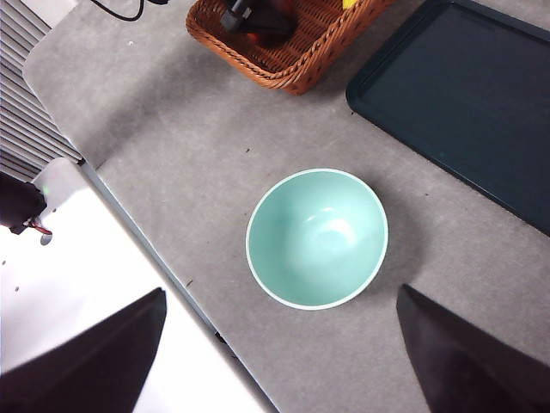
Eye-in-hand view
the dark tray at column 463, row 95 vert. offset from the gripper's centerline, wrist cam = 36 millimetres up.
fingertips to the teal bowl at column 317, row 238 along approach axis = 231 millimetres.
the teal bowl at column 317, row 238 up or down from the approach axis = Down.
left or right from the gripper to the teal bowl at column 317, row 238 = Right.
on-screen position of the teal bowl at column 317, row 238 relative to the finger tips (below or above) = Above.
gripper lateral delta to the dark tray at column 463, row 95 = 173 millimetres right.
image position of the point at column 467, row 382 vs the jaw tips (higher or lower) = Lower.
